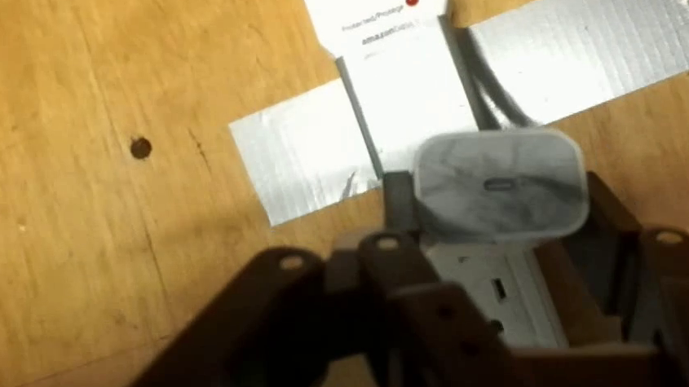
The range from the camera to the charger at (x=500, y=187) is 5.8 inches.
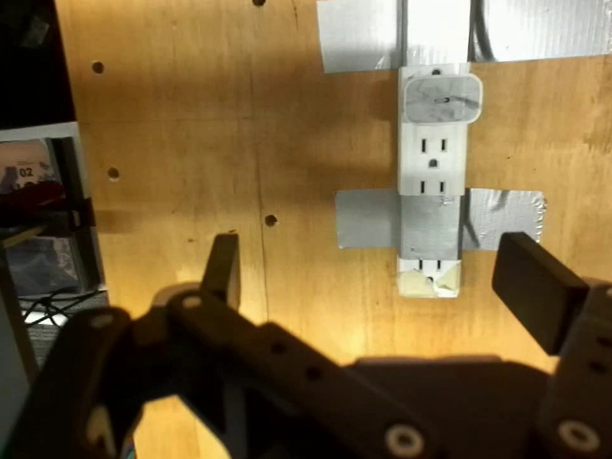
The range from the camera to the strip at (x=432, y=167) is 12.8 inches.
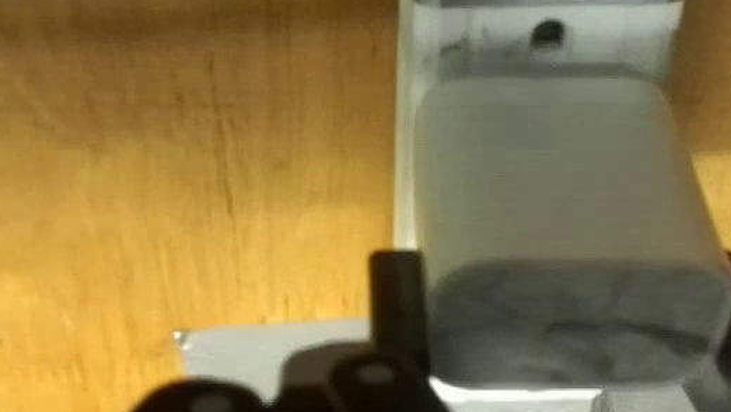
The range from the camera to point (x=373, y=66) is 7.9 inches.
